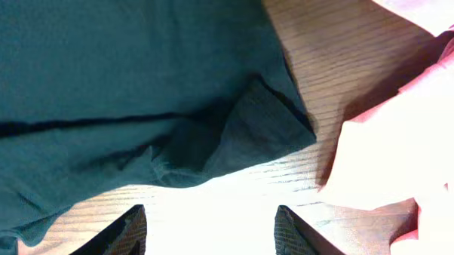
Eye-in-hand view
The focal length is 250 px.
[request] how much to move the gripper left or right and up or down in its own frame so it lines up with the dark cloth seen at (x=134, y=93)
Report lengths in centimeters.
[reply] left: 6.0 cm, up: 2.1 cm
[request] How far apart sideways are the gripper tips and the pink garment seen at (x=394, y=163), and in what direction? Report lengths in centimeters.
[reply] right: 11.7 cm
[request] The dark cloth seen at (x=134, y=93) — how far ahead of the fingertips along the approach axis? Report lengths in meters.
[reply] 0.115 m
